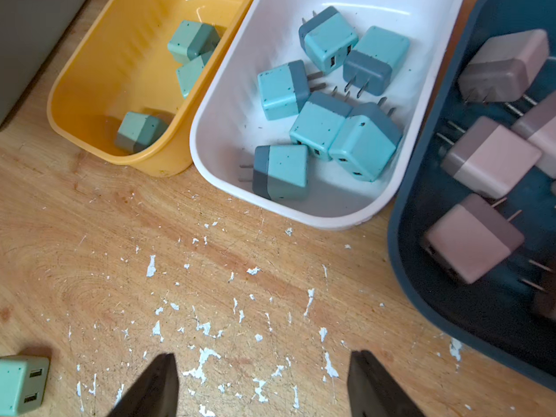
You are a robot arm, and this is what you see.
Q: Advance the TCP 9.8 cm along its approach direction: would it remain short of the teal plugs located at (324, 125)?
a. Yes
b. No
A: a
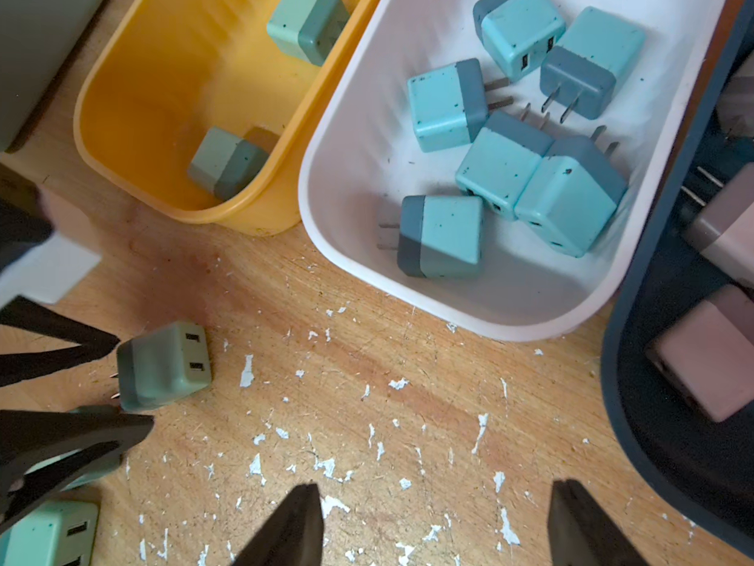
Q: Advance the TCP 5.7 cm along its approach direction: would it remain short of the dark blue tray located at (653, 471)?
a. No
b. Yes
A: a
